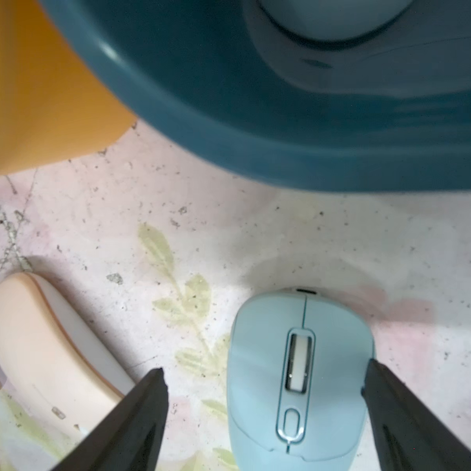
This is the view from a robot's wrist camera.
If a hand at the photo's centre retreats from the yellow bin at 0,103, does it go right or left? right
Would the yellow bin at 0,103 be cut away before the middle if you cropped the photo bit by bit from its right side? no
